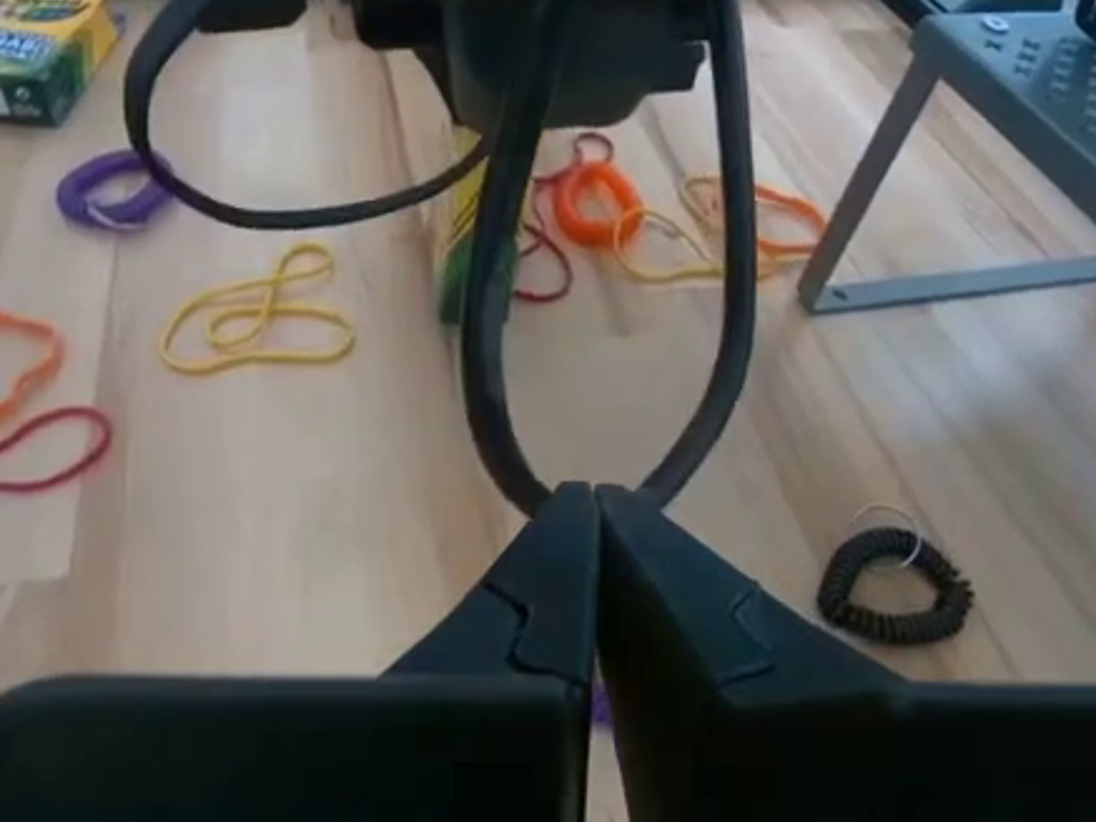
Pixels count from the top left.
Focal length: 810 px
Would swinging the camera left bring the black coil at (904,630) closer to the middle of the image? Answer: no
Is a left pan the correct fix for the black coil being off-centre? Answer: no
